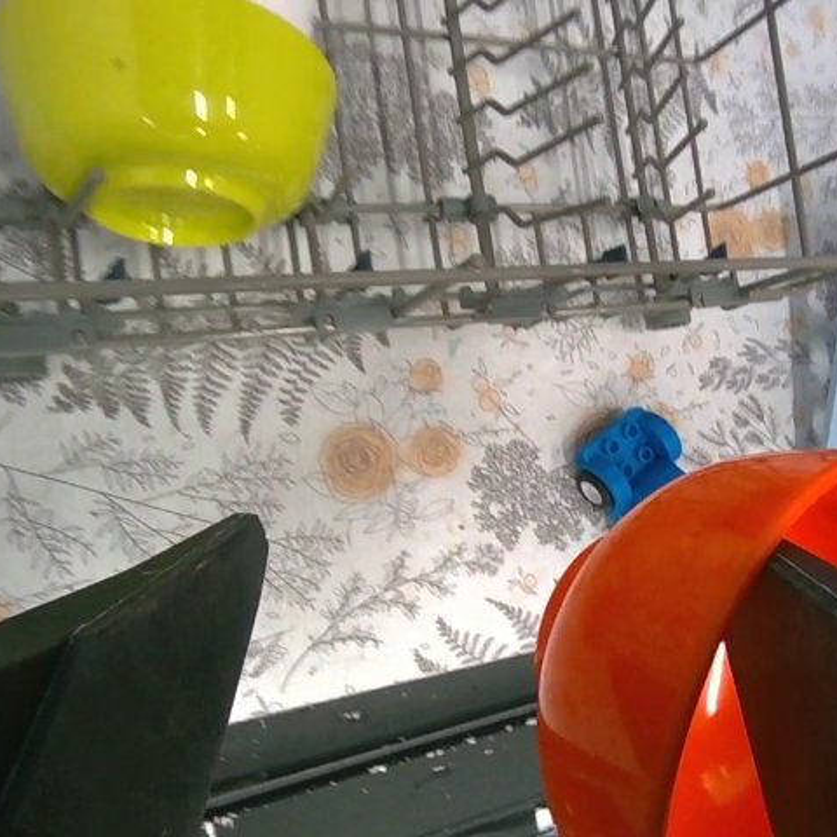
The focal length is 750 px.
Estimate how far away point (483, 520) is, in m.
0.41
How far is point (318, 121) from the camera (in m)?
0.27
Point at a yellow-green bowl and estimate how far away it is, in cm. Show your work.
Position in the image: (171, 95)
Endpoints: (14, 122), (328, 122)
Size in the image = 328 - 14 = 314 px
True size ≈ 9.9 cm
Depth = focal length · true size / size in the image = 750 · 9.9 / 314 = 23.6 cm
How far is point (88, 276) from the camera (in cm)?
32.8
